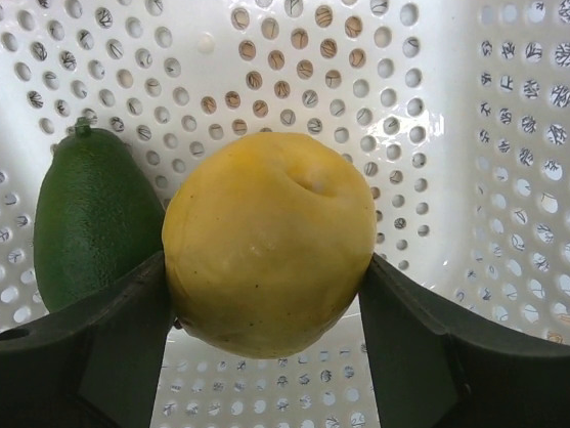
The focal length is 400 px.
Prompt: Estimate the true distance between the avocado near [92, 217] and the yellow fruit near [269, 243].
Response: It's about 76 mm.

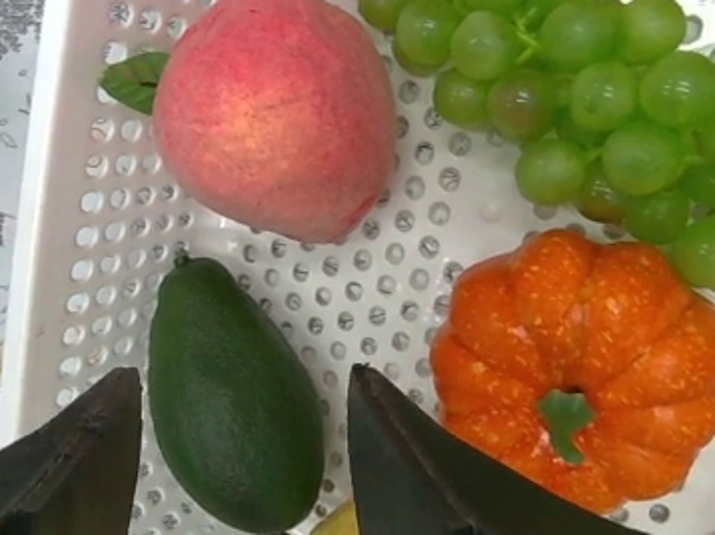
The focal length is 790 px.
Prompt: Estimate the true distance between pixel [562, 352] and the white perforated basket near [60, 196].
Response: It's about 149 mm.

